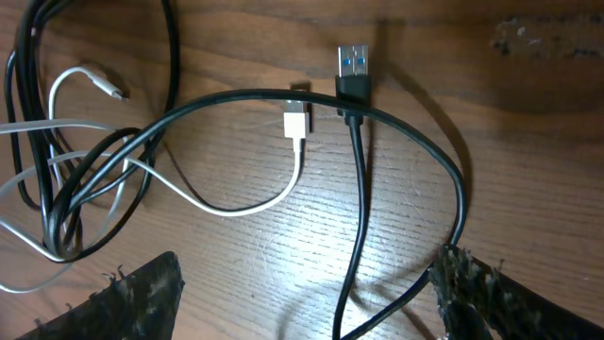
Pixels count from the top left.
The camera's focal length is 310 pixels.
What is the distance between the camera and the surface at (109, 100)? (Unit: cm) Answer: 22.2 cm
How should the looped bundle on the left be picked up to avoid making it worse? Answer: Gently, untangling the loops without yanking.
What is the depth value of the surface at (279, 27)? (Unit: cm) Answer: 16.5 cm
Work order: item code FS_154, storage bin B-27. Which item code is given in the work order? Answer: The item code is FS_154.
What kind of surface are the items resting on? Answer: They are resting on a brown surface with a wood grain.
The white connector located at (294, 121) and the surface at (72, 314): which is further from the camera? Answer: the white connector located at (294, 121)
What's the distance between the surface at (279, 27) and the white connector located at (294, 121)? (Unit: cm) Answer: 5.1 cm
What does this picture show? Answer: A black cable and a white cable, both with USB plugs, lie loosely tangled on a brown wooden surface, with dark gripper fingers at the bottom edge.
